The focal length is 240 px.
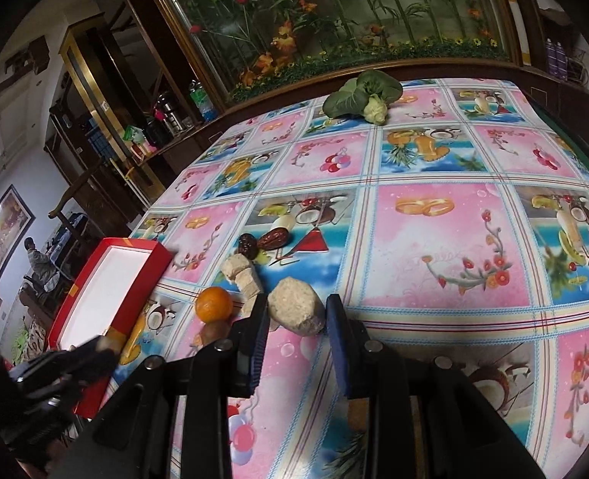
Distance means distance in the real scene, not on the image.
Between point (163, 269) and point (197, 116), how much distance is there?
150.2 centimetres

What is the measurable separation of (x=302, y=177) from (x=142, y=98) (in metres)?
2.321

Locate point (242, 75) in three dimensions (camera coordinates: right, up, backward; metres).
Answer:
(-0.320, 0.998, -1.158)

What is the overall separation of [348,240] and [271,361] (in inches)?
4.34

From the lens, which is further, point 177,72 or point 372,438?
point 177,72

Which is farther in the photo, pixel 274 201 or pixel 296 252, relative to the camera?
pixel 274 201

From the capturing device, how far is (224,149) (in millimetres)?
515

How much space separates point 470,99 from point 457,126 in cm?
12.6

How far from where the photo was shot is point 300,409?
0.368 ft

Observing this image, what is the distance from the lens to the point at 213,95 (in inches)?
48.35

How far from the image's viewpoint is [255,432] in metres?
0.108

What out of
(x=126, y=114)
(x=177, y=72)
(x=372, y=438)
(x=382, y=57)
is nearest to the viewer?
(x=372, y=438)

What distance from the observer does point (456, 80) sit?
30.9 centimetres

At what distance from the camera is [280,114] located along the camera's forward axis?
1.677 feet

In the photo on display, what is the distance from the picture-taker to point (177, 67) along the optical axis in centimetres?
115.5

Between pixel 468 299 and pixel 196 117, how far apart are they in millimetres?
1731

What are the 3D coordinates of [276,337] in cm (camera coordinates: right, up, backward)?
(-1.3, -6.8, -15.4)

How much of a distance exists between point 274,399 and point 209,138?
1583mm

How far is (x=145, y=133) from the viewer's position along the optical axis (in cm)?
138.4

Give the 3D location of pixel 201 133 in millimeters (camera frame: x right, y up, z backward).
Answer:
(-606, 690, -1344)

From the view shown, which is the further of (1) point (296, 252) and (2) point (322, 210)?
(2) point (322, 210)

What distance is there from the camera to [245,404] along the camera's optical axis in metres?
0.124

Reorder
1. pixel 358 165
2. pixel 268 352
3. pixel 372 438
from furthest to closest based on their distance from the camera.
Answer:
pixel 358 165
pixel 268 352
pixel 372 438
